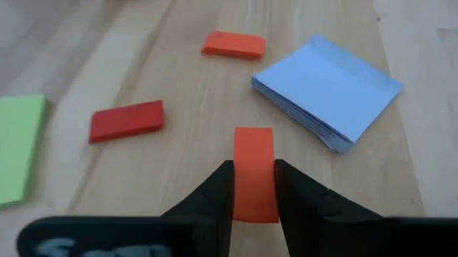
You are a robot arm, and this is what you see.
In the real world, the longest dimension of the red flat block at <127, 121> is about 4.7 centimeters.
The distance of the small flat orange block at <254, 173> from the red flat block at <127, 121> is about 9.2 centimeters.
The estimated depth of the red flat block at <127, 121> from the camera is 14.8 centimeters.
